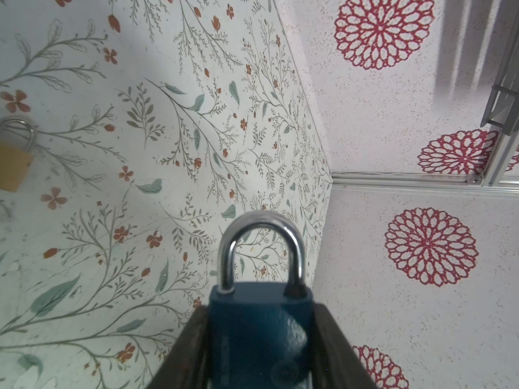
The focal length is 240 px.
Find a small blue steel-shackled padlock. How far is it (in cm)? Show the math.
Location: (260, 314)
Edges: (209, 304), (312, 304)
Size in the image = 312 - 209 = 103 px
True size: about 3.6 cm
Depth = focal length * true size / size in the image = 240 * 3.6 / 103 = 8.4 cm
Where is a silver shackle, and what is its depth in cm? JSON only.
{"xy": [255, 219], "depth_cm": 9.0}
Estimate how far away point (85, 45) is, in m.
0.19
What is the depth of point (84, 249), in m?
0.19
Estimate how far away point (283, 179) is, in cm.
49.9
